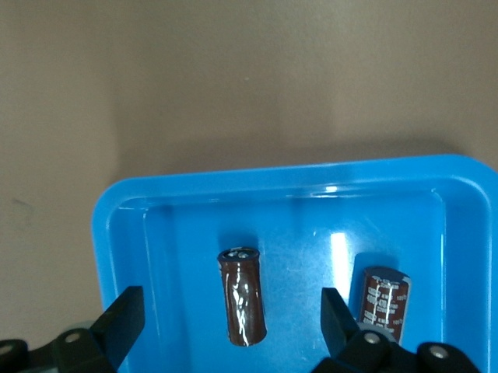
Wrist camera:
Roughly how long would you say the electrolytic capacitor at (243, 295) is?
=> About 6.7 cm
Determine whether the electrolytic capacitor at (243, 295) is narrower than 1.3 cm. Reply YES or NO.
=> NO
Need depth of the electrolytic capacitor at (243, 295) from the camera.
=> About 20.2 cm
